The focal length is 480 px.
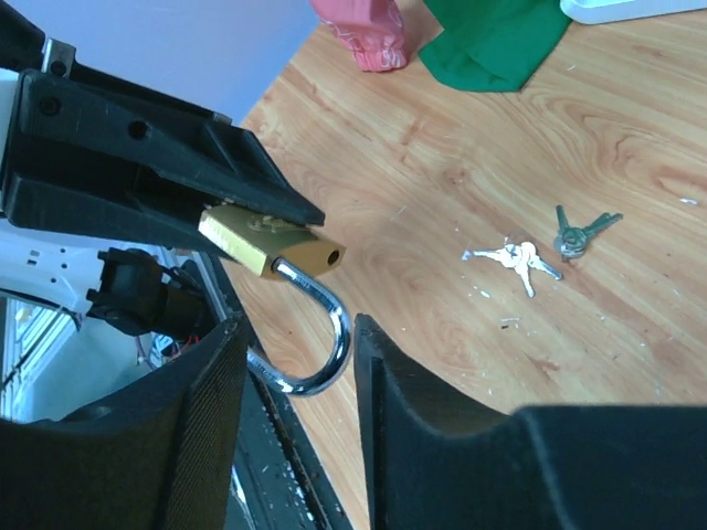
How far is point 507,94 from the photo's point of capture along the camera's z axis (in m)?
0.46

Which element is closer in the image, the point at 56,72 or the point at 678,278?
the point at 56,72

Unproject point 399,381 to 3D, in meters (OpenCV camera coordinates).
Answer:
(0.008, 0.022, 0.090)

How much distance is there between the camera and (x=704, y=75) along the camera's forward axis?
364mm

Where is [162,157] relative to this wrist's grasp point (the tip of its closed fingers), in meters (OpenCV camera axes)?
(-0.061, -0.062, 0.038)

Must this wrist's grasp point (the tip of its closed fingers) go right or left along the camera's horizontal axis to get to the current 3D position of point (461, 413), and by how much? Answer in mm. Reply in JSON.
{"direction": "right", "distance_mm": 32}

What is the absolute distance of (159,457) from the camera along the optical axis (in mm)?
64

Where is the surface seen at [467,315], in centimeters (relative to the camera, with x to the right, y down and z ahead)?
(9.4, 4.2, 40.3)

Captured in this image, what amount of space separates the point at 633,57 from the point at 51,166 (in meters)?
0.43

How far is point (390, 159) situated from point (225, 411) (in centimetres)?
44.8

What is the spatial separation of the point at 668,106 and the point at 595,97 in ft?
0.18

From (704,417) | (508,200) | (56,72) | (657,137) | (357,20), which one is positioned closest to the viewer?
(704,417)

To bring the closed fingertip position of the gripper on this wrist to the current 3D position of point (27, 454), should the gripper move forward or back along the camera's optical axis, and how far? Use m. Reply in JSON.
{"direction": "back", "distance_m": 0.109}

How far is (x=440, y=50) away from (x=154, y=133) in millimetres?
430

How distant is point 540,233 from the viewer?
392 millimetres

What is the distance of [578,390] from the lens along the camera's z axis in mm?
335

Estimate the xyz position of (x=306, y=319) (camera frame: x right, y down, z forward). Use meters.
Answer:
(-0.051, 0.058, 0.508)

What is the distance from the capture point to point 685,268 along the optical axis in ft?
1.07

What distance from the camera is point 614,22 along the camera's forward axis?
0.42m

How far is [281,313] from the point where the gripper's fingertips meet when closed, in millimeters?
394

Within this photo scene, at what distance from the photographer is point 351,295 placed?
0.48 m

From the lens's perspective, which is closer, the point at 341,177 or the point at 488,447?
the point at 488,447

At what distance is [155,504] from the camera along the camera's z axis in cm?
6.3

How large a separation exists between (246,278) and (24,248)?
24.3 cm

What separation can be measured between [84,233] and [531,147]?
14.44 inches

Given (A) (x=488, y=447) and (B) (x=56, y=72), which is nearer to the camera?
(A) (x=488, y=447)

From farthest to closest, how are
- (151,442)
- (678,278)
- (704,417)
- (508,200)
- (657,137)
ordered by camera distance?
(508,200) → (657,137) → (678,278) → (151,442) → (704,417)
